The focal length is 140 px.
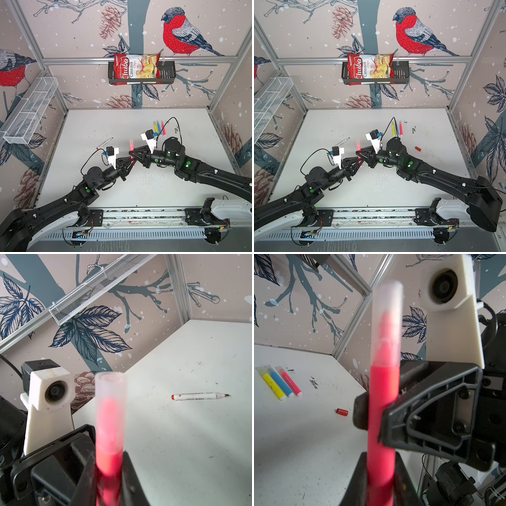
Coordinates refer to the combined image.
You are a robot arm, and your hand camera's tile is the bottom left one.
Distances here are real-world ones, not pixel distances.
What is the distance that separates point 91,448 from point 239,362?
1.561ft

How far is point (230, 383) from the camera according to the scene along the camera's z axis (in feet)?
1.338

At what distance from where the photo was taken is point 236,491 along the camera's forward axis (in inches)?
10.53

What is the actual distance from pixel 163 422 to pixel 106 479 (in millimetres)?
362

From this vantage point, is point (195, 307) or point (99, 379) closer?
point (99, 379)

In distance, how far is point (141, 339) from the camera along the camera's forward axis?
71.7 cm

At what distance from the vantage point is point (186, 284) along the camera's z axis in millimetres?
670

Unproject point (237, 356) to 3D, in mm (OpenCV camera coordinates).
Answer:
(322, -65, 457)

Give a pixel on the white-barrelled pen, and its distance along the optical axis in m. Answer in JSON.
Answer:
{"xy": [199, 396], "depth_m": 0.407}

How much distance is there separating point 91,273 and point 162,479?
0.644 meters

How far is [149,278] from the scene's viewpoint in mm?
625

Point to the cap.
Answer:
[109, 396]

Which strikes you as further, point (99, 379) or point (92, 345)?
point (92, 345)

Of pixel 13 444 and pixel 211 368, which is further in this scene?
pixel 211 368

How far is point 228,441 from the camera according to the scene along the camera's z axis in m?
0.322

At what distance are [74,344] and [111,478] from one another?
58.2 cm

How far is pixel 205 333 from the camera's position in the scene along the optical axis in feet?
1.961

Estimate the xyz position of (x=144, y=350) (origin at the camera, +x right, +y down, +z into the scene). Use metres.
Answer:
(0.089, -0.143, 0.747)

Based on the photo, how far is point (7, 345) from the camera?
17.57 inches
